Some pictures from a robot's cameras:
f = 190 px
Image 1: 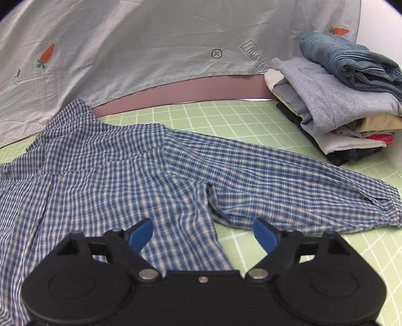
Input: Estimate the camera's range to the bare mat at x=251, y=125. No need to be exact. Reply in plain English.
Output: From the lens, the bare mat at x=251, y=125 is about 373 mm away.
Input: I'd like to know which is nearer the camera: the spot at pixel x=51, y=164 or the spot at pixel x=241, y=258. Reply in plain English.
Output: Between the spot at pixel x=241, y=258 and the spot at pixel x=51, y=164, the nearer to the camera turns out to be the spot at pixel x=241, y=258.
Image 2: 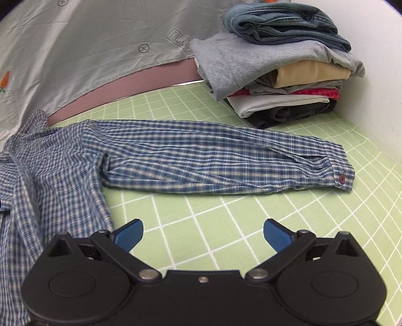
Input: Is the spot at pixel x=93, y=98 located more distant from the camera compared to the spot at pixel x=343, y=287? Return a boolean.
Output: True
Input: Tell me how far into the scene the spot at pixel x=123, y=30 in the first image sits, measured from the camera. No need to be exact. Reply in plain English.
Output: As far as I can tell, the spot at pixel x=123, y=30 in the first image is 290 mm from the camera.
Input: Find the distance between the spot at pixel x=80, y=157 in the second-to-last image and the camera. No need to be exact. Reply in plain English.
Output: Looking through the camera, the spot at pixel x=80, y=157 in the second-to-last image is about 275 mm away.
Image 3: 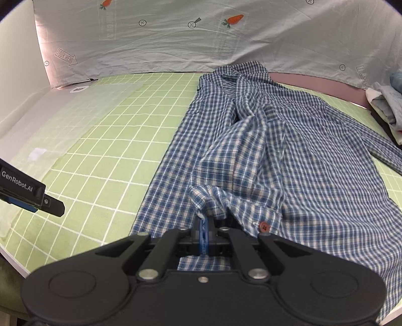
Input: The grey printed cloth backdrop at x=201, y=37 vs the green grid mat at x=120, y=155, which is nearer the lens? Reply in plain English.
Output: In this photo, of the grey printed cloth backdrop at x=201, y=37 and the green grid mat at x=120, y=155, the one closer to the camera is the green grid mat.
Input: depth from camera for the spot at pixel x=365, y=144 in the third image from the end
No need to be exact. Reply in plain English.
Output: The spot at pixel x=365, y=144 in the third image from the end lies at roughly 262 mm from the camera.
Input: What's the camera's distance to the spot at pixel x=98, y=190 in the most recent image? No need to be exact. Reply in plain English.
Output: The spot at pixel x=98, y=190 in the most recent image lies at roughly 234 mm from the camera.
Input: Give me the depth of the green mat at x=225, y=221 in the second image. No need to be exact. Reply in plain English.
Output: Relative to the camera, the green mat at x=225, y=221 in the second image sits at a depth of 193 mm.
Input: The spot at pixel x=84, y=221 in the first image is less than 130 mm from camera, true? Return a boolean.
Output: False
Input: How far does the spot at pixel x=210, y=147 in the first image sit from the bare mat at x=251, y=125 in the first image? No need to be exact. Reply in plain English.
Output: Going straight from the bare mat at x=251, y=125 in the first image to the spot at pixel x=210, y=147 in the first image covers 129 mm.
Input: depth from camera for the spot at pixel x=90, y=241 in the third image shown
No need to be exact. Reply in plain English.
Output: The distance from the camera to the spot at pixel x=90, y=241 in the third image shown is 182 mm.
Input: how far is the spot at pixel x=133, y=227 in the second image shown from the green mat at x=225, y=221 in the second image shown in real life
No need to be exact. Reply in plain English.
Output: The Euclidean distance from the green mat at x=225, y=221 in the second image shown to the spot at pixel x=133, y=227 in the second image shown measures 108 mm.
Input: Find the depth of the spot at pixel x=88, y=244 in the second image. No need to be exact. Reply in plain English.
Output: Relative to the camera, the spot at pixel x=88, y=244 in the second image sits at a depth of 75 mm.
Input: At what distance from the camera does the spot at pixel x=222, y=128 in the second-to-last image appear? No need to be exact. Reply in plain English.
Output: From where the picture was taken, the spot at pixel x=222, y=128 in the second-to-last image is about 287 mm away.
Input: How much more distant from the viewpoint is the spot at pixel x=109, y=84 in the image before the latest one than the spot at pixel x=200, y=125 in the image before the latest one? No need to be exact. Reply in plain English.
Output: The offset in depth of the spot at pixel x=109, y=84 in the image before the latest one relative to the spot at pixel x=200, y=125 in the image before the latest one is 117 mm.
